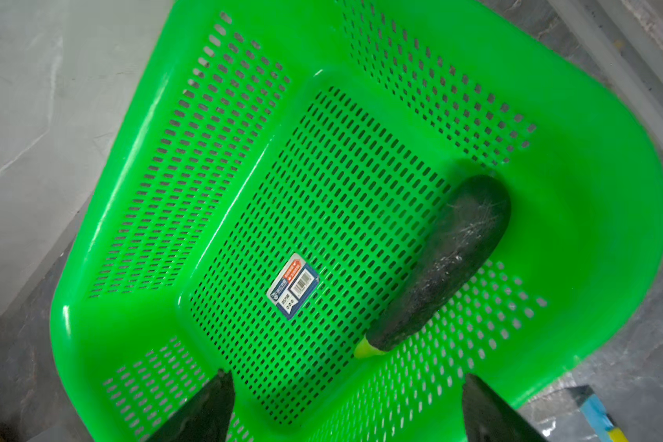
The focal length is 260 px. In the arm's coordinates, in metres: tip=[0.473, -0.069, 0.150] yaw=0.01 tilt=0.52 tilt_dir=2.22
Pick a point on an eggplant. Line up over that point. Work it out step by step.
Eggplant: at (465, 236)
Where the gripper would land: (398, 304)
Offset right in the picture ≈ 0.043 m
Offset up in the picture ≈ 0.047 m
Picture right, in the arm's axes = (cos(yaw), sin(yaw)) = (cos(0.01), sin(0.01)) = (1.000, 0.010)
Picture up, in the arm's axes = (-sin(yaw), cos(yaw)) = (-0.010, 1.000)
Move = offset right × picture right + offset up × picture up = 0.043 × (1.000, 0.010) + 0.047 × (-0.010, 1.000) = (0.043, 0.047) m
Target = tip + move = (0.473, -0.069) + (0.043, 0.047) = (0.516, -0.022) m
Distance to move = √(0.043² + 0.047²) = 0.064 m
Lined up already (within 0.02 m)? 0.064 ≥ 0.02, so no
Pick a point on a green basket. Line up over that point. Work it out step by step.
Green basket: at (313, 116)
Where the gripper would land: (398, 304)
Offset right in the picture ≈ -0.078 m
Offset up in the picture ≈ 0.140 m
Picture right, in the arm's axes = (cos(yaw), sin(yaw)) = (cos(0.01), sin(0.01)) = (1.000, 0.010)
Picture up, in the arm's axes = (-sin(yaw), cos(yaw)) = (-0.010, 1.000)
Move = offset right × picture right + offset up × picture up = -0.078 × (1.000, 0.010) + 0.140 × (-0.010, 1.000) = (-0.079, 0.139) m
Target = tip + move = (0.473, -0.069) + (-0.079, 0.139) = (0.394, 0.070) m
Distance to move = √((-0.079)² + 0.139²) = 0.160 m
Lined up already (within 0.02 m)? 0.160 ≥ 0.02, so no
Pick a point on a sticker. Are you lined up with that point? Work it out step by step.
Sticker: at (297, 280)
Where the gripper would land: (398, 304)
Offset right in the picture ≈ -0.097 m
Offset up in the picture ≈ 0.004 m
Picture right, in the arm's axes = (cos(yaw), sin(yaw)) = (cos(0.01), sin(0.01)) = (1.000, 0.010)
Picture up, in the arm's axes = (-sin(yaw), cos(yaw)) = (-0.010, 1.000)
Move = offset right × picture right + offset up × picture up = -0.097 × (1.000, 0.010) + 0.004 × (-0.010, 1.000) = (-0.097, 0.003) m
Target = tip + move = (0.473, -0.069) + (-0.097, 0.003) = (0.376, -0.066) m
Distance to move = √((-0.097)² + 0.003²) = 0.097 m
Lined up (within 0.02 m)? 0.097 ≥ 0.02, so no
